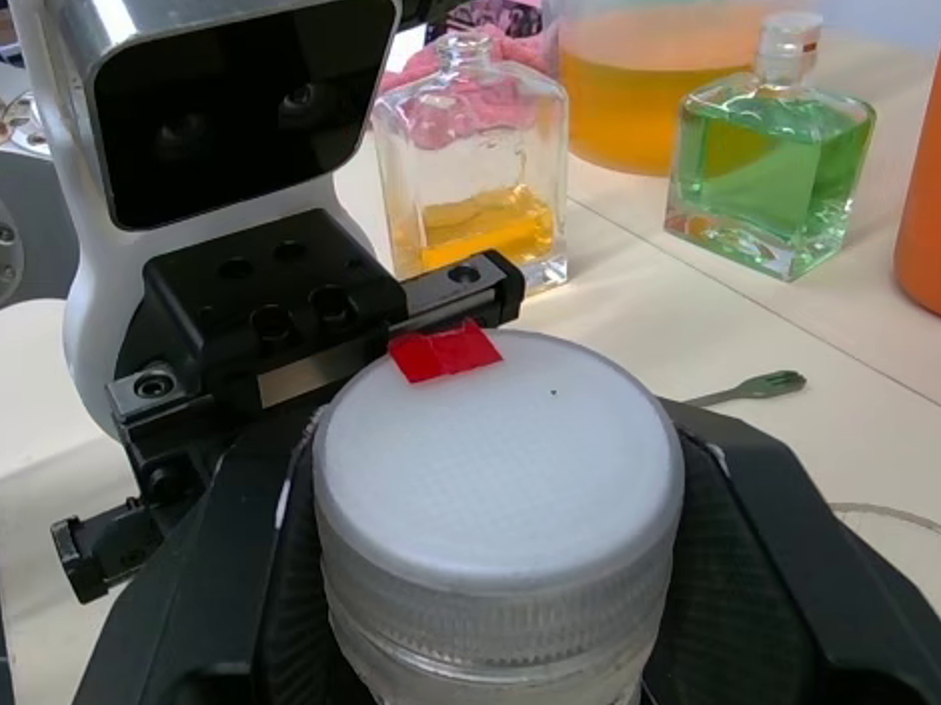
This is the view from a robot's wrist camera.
(1) The long spoon is how far from the camera?
[1] 64.7 cm
[2] 36.1 cm
[3] 20.1 cm
[4] 116.0 cm
Solution: [2]
(2) I need the width of the cap.
[1] 3.4 cm
[2] 9.6 cm
[3] 16.1 cm
[4] 5.7 cm
Solution: [1]
(3) I'm wondering how far the long spoon is from the cap.
[1] 32.3 cm
[2] 68.7 cm
Solution: [1]
